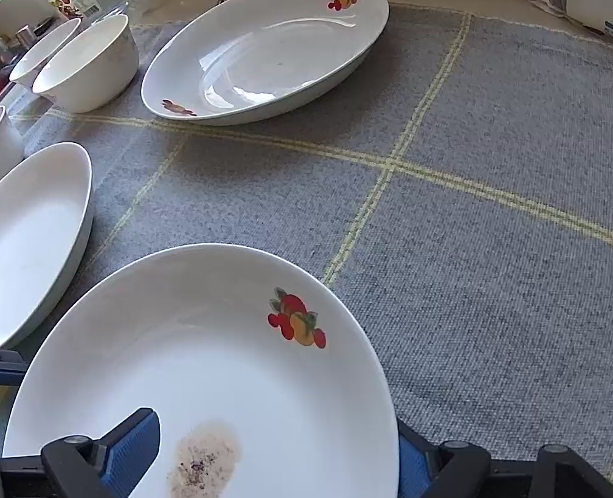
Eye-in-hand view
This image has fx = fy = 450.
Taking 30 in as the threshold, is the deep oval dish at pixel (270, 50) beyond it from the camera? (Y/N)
N
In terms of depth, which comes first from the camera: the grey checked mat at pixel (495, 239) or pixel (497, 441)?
Pixel (497, 441)
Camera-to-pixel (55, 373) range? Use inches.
About 7 in
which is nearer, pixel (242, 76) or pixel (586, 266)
Pixel (586, 266)
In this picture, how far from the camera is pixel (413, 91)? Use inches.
About 10 in
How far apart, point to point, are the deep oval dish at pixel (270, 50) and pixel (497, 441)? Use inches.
About 11 in
